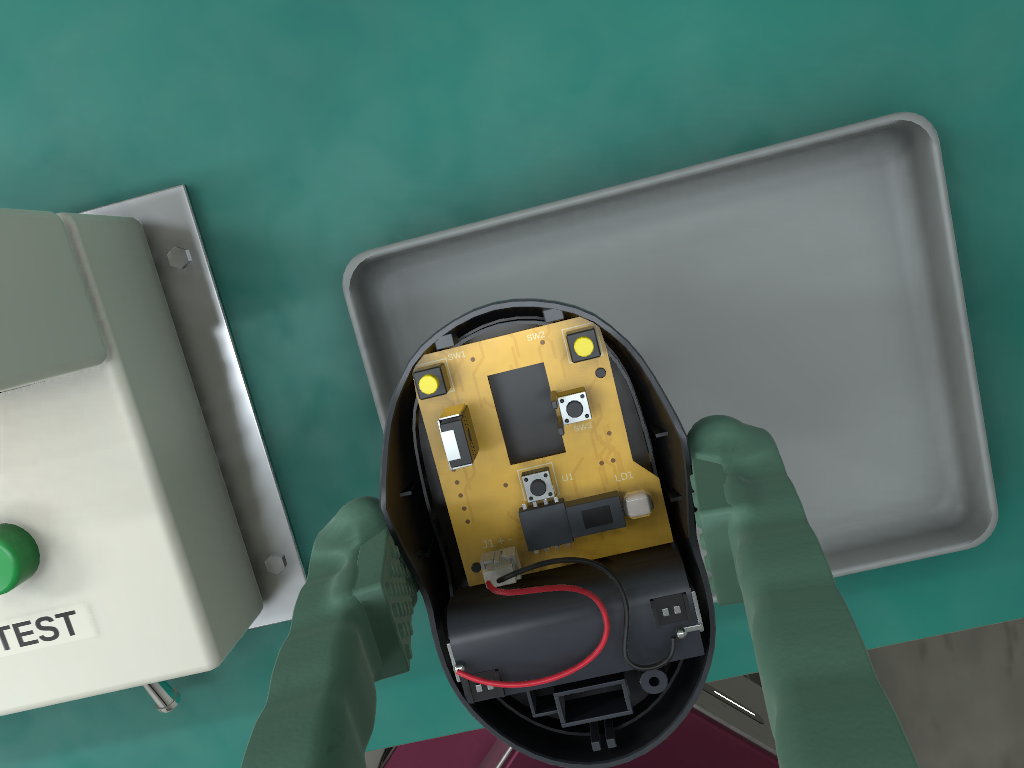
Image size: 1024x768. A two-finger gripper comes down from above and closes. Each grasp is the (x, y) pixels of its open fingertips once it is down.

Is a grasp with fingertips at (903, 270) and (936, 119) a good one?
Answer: No

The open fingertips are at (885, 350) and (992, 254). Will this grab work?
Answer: No

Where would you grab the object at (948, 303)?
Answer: [[612, 155], [629, 231]]

